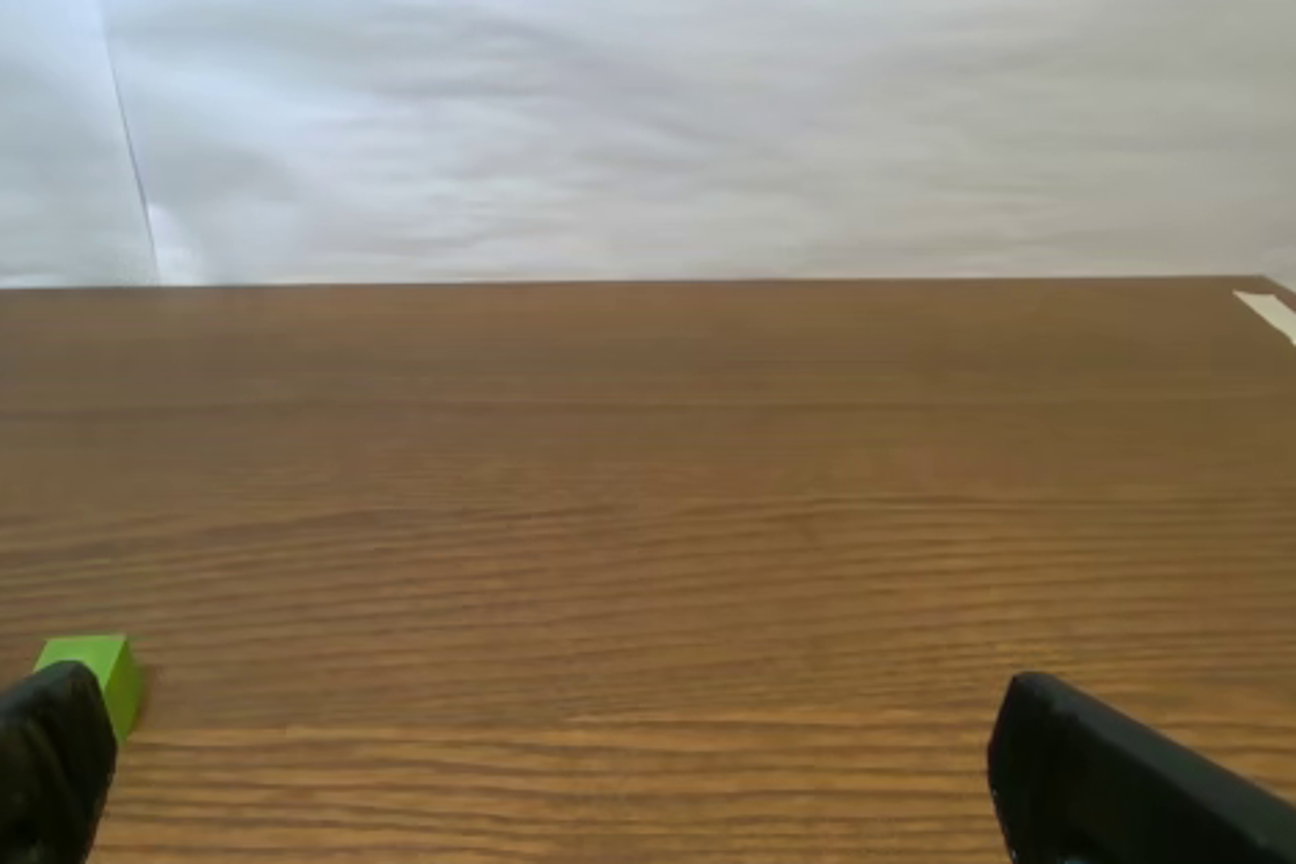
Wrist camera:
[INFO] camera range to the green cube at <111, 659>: 11.8 inches
